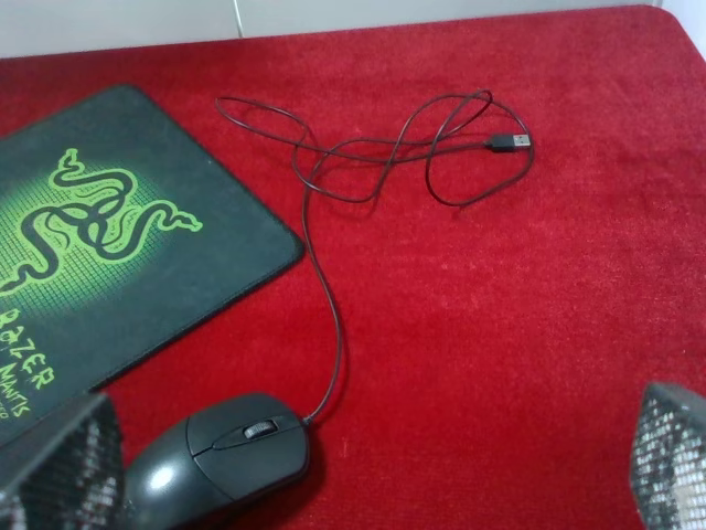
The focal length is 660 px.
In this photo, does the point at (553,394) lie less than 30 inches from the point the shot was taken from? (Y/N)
Y

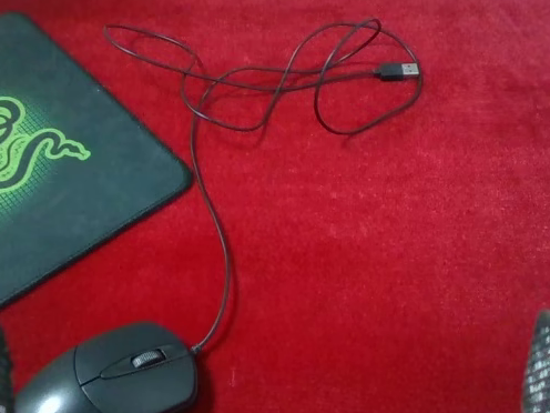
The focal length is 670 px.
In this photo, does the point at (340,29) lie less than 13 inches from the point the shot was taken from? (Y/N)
N

